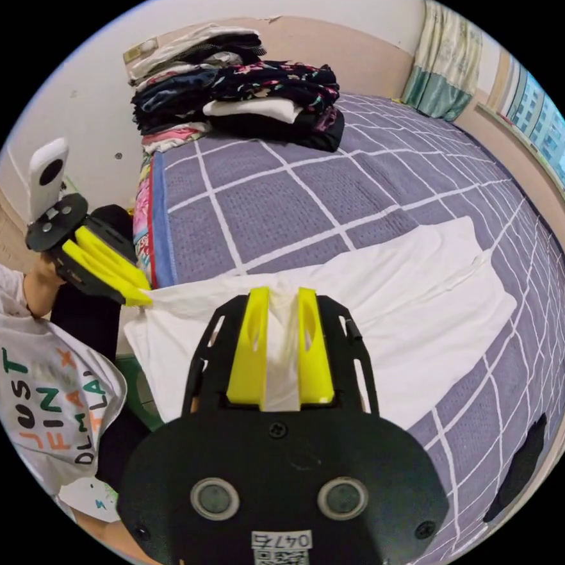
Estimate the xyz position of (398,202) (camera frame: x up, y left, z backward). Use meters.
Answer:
(0.215, -0.302, -0.386)

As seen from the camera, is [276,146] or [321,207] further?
[276,146]

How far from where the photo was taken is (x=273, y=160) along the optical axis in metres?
0.45

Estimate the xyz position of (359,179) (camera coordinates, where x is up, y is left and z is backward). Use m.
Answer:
(0.284, -0.205, -0.417)

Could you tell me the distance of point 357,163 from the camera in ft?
1.47

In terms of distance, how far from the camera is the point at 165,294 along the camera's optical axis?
29.2 centimetres

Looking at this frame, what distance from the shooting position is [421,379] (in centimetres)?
22.4

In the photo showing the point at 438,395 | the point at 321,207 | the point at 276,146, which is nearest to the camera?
the point at 438,395

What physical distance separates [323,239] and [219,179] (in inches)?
12.72

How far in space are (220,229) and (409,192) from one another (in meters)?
0.52

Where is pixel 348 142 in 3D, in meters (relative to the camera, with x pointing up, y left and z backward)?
(0.499, -0.227, -0.499)

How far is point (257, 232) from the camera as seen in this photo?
34.9 centimetres

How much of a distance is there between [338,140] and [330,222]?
36.0cm

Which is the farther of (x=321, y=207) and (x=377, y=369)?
(x=321, y=207)

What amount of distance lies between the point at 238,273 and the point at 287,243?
109 millimetres

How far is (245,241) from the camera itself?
34.1 cm

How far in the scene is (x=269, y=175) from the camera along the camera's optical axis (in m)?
0.42

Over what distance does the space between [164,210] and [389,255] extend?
0.53m

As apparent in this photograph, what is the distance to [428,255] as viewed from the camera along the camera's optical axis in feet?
1.00

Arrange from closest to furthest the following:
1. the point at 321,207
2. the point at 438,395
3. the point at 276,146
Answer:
the point at 438,395, the point at 321,207, the point at 276,146

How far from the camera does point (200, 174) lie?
436 mm

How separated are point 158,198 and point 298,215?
1.300ft

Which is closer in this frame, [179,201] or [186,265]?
[186,265]
